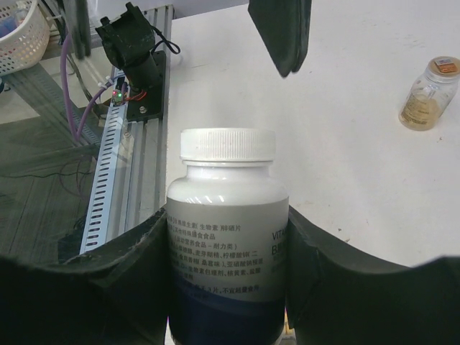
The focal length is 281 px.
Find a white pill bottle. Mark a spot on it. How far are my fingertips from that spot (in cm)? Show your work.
Where the fingertips would meet: at (228, 208), depth ≈ 14.9 cm
White pill bottle: at (226, 215), depth ≈ 9.3 cm
Forward = object depth - fingertip depth = 9.3 - 14.9 = -5.6 cm
Right of the fingertips ≈ 0.0 cm
Down from the fingertips ≈ -0.4 cm
Straight-line distance = √(forward² + right² + down²) = √((-5.6)² + 0.0² + (-0.4)²) = 5.6 cm
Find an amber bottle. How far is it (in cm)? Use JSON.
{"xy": [428, 93], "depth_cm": 36.6}
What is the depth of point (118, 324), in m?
0.070
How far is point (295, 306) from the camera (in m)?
0.103
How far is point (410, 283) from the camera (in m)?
0.043
